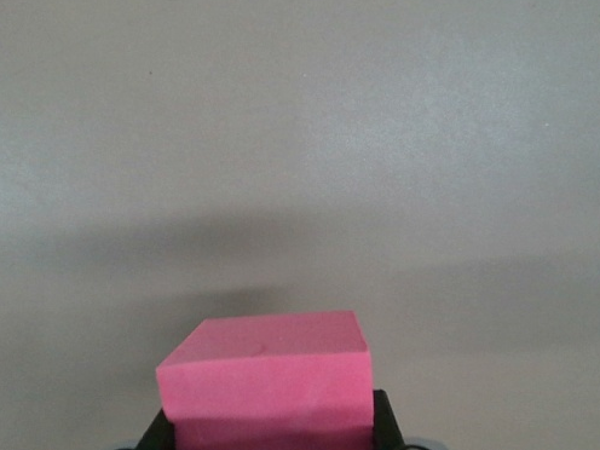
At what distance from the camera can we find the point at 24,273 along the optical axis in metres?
0.326

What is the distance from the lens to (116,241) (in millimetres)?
320

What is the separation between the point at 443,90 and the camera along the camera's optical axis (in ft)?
0.970

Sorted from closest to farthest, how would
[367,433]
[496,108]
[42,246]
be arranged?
[367,433] < [496,108] < [42,246]

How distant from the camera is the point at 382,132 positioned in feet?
0.987

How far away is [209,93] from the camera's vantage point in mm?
305

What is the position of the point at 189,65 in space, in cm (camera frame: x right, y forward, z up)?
(-7.1, 30.4, 10.2)

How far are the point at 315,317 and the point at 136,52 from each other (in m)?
0.226

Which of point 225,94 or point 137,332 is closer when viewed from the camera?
point 225,94

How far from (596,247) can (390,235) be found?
0.444 ft

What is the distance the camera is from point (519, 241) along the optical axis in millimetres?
302

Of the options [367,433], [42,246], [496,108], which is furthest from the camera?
[42,246]

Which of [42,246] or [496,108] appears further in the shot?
[42,246]

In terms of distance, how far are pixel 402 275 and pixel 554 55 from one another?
0.168m

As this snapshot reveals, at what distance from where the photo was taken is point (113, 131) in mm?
312

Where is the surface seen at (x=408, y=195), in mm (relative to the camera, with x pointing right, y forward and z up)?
(70, 304, 19)

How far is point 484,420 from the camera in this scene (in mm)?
316

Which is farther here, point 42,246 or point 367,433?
point 42,246

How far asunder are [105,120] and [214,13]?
0.324 ft

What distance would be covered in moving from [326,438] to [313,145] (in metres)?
0.209

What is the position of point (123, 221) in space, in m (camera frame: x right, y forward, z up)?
(-0.119, 0.318, 0.002)

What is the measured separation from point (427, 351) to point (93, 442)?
9.77 inches

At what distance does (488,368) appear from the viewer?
12.30 inches
